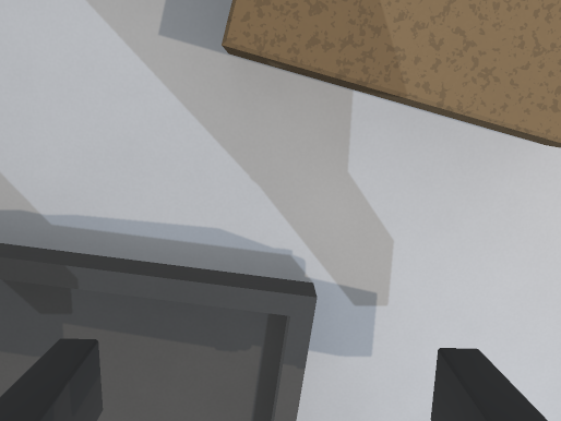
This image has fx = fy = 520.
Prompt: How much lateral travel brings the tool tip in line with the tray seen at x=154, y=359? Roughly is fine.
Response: 3 cm to the left

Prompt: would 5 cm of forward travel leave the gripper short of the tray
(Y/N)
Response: N

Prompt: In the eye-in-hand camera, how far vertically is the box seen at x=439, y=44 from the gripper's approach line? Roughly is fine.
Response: 7 cm up

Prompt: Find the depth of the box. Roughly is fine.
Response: 10 cm

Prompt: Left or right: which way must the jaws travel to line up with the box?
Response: right

